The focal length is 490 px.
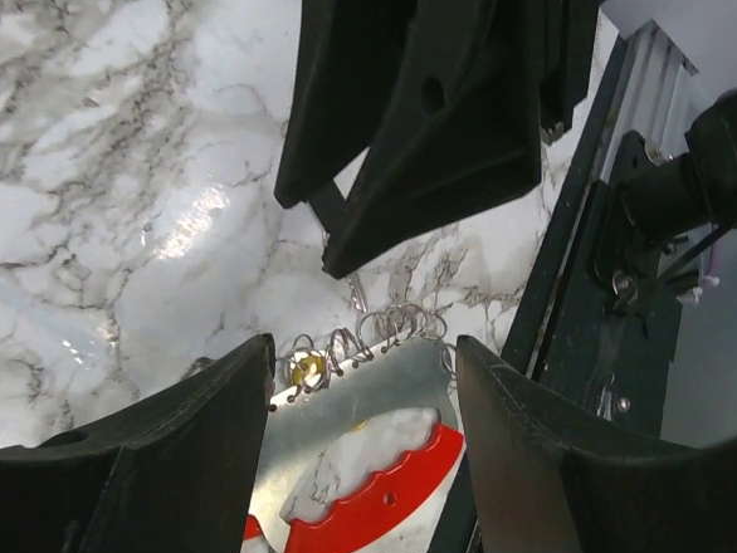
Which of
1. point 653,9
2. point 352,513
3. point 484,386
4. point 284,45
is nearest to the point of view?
point 484,386

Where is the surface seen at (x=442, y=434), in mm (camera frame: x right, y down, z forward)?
(42, 91, 280)

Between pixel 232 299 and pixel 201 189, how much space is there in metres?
0.062

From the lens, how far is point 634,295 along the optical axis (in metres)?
0.398

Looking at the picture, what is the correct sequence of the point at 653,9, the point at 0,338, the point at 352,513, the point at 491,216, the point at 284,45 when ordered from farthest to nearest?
the point at 653,9 > the point at 491,216 > the point at 284,45 > the point at 352,513 > the point at 0,338

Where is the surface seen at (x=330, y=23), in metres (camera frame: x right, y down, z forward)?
(-0.011, -0.075, 0.146)

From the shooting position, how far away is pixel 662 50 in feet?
1.925

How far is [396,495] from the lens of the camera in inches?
10.01

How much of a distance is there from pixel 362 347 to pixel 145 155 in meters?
0.152

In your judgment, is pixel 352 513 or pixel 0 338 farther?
pixel 352 513

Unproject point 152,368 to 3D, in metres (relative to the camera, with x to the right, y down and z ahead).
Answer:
(-0.098, 0.042, 0.225)

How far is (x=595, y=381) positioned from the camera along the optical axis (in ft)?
1.175

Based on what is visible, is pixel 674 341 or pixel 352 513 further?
pixel 674 341

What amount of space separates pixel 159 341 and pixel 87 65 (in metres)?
0.147

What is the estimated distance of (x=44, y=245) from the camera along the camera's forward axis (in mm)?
221

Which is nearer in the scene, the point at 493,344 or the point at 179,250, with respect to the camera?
the point at 179,250

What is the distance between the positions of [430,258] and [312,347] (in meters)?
0.104

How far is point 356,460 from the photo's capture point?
256 mm

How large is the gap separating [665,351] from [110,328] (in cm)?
41.4

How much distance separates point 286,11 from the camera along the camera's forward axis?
330mm

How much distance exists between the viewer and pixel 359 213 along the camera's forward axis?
156mm

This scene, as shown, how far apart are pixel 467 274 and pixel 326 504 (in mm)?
170

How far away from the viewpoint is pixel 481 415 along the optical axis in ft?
0.348
